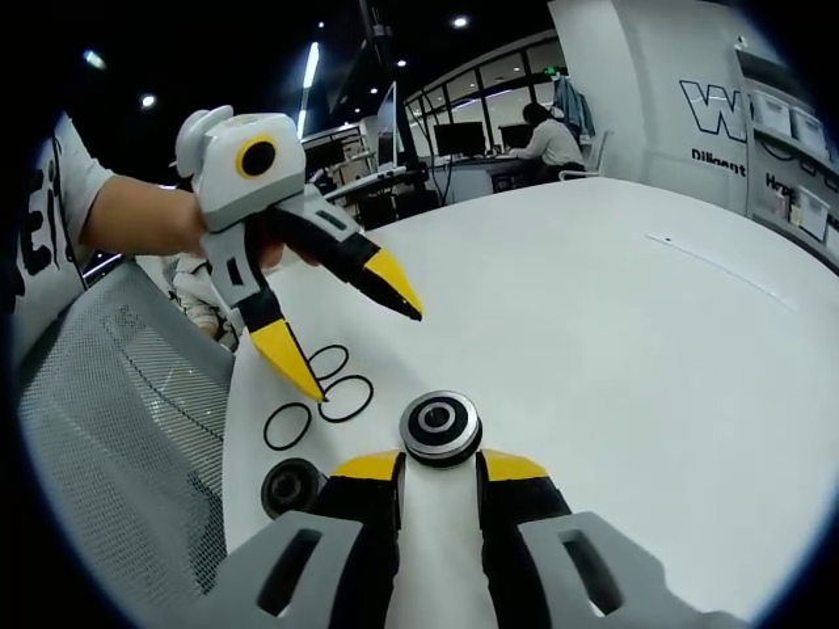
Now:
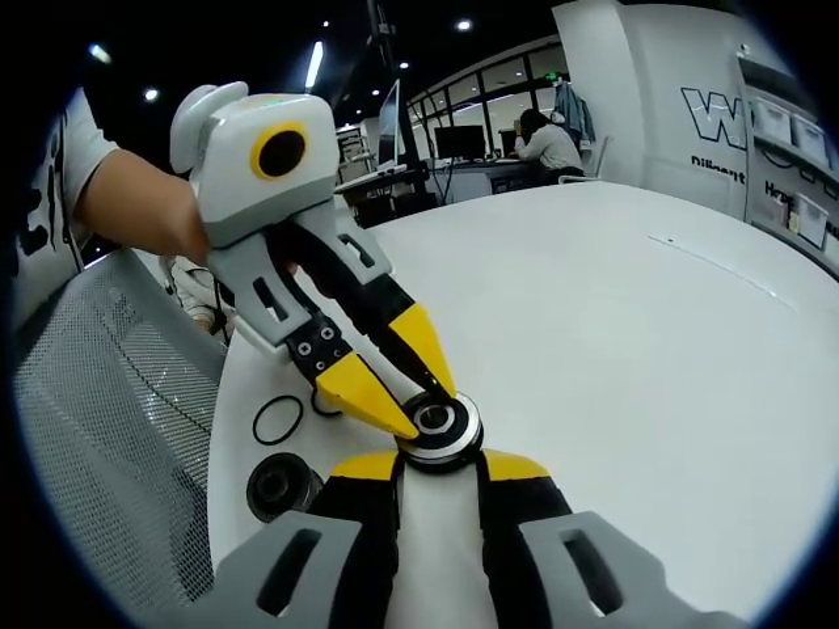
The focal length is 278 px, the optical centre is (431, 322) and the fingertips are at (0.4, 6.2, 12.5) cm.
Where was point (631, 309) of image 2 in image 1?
[625, 312]
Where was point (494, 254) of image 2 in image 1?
[493, 257]
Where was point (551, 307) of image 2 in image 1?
[547, 310]
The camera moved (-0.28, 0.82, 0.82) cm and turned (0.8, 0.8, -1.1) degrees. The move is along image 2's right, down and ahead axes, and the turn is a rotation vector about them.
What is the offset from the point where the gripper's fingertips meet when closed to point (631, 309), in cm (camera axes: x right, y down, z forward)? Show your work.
Same point in image 1: (625, 312)
Lens distortion: too large to triangulate
Depth by eye ≈ 18.8 cm
Right of the camera ≈ 16.6 cm
Down from the camera ≈ -1.0 cm
From the fingertips = (right, down, depth) - fingertips = (16.6, -1.0, 18.8) - (0.4, 6.2, 12.5) = (16.2, -7.2, 6.3) cm
Between the fingers? no
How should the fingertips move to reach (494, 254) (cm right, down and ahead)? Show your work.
Same point in image 1: (493, 257)
Lens distortion: small
With the camera's turn undone = (493, 257) rotated by (-0.8, -0.8, 1.1) degrees = (490, 262)
Shift in y = 262 - 254 = 8 px, too small to triangulate
Depth by eye ≈ 32.5 cm
Right of the camera ≈ 7.7 cm
Down from the camera ≈ -8.2 cm
From the fingertips = (right, down, depth) - fingertips = (7.7, -8.2, 32.5) - (0.4, 6.2, 12.5) = (7.3, -14.4, 20.0) cm
Between the fingers? no
